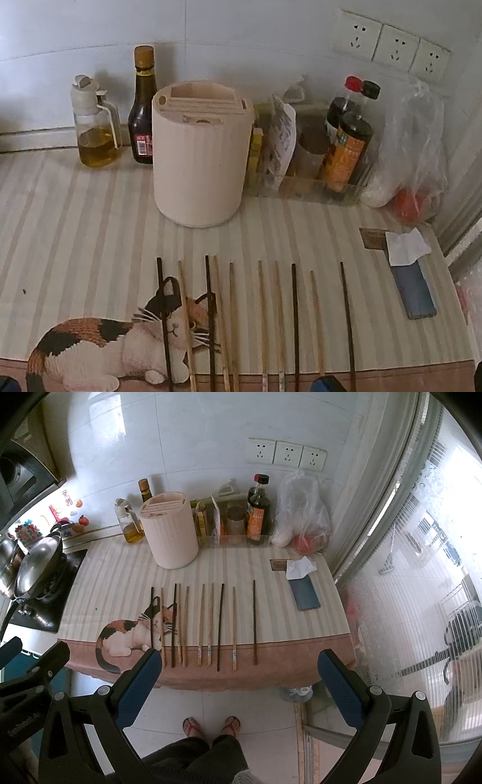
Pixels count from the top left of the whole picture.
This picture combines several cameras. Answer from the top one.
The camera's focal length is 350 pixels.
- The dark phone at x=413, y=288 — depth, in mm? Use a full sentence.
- Looking through the camera, the dark phone at x=413, y=288 is about 548 mm away.
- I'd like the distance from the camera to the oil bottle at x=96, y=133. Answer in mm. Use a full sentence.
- The distance between the lens and the oil bottle at x=96, y=133 is 580 mm.
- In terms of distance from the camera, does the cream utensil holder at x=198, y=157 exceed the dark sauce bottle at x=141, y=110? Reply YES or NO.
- NO.
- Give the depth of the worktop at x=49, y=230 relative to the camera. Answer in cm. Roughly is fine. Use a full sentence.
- From the lens, the worktop at x=49, y=230 is about 51 cm away.
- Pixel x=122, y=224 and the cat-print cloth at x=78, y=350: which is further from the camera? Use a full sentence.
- As for pixel x=122, y=224 and the cat-print cloth at x=78, y=350, the farther away is pixel x=122, y=224.
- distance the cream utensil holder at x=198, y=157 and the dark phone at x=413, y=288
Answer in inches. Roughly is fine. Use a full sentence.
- A straight line from the cream utensil holder at x=198, y=157 to the dark phone at x=413, y=288 would be 17 in long.
